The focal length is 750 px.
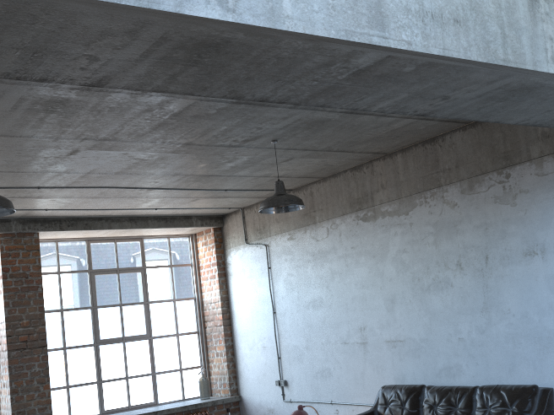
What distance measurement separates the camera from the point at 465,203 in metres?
8.28

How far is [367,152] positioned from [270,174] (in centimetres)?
141

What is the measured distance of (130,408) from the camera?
12.3 meters

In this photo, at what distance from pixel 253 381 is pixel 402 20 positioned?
885 centimetres

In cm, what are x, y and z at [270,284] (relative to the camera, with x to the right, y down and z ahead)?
(-10, 121, 1171)

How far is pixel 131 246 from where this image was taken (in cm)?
1292

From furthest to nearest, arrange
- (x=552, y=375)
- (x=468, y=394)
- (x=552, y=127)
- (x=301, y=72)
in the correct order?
(x=468, y=394), (x=552, y=375), (x=552, y=127), (x=301, y=72)

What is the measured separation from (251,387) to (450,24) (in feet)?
29.0

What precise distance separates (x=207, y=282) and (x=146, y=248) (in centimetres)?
119

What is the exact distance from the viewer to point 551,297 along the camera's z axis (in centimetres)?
731

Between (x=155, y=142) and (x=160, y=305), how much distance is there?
5875 mm

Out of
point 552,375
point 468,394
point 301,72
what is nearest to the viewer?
point 301,72

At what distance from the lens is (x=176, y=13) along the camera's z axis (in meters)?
3.51

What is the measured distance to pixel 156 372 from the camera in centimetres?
1272

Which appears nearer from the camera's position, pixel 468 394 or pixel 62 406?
pixel 468 394

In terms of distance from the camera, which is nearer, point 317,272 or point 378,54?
point 378,54

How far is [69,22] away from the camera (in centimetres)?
351

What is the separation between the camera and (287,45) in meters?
4.04

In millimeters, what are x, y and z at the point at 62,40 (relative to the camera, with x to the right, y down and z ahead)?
(-1029, -800, 3710)

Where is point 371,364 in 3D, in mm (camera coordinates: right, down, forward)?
(1230, 2061, 9684)

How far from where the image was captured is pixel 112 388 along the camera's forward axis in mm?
12291

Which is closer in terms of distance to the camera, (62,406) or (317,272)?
(317,272)

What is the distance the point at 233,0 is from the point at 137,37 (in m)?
0.51
